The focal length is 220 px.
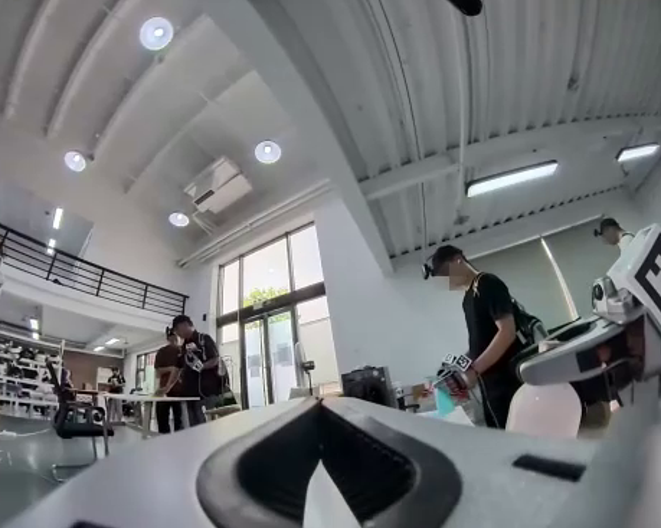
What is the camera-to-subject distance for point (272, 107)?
13.191 ft

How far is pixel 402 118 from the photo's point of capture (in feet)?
5.598

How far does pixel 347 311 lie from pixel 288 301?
166.0 centimetres

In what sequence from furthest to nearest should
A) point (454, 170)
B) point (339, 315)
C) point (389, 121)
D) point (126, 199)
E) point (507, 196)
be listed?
point (126, 199), point (339, 315), point (507, 196), point (454, 170), point (389, 121)

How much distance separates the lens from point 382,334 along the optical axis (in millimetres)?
3538

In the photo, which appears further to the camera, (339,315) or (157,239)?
(157,239)

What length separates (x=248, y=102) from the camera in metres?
3.848

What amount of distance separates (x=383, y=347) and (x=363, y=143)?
301.8 cm

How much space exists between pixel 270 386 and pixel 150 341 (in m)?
4.285

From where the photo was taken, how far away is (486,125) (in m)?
1.729

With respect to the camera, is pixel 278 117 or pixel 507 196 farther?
pixel 278 117

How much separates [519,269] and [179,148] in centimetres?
755.8

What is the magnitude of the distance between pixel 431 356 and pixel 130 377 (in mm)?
9098

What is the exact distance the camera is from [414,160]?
6.889 feet

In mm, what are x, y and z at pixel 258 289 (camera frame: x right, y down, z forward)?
(-1924, 673, 5555)

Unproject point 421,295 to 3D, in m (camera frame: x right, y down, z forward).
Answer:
(1.557, 0.519, 3.538)

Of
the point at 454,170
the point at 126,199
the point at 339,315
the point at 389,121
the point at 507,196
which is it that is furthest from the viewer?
the point at 126,199

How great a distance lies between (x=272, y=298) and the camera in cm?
520.9

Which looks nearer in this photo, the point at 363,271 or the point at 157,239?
the point at 363,271

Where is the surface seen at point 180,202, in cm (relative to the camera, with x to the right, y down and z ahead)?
(-440.4, -195.8, 561.2)

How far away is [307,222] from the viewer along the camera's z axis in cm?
566.1

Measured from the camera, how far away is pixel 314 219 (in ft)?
17.100

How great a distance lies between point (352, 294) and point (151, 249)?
5.955 meters
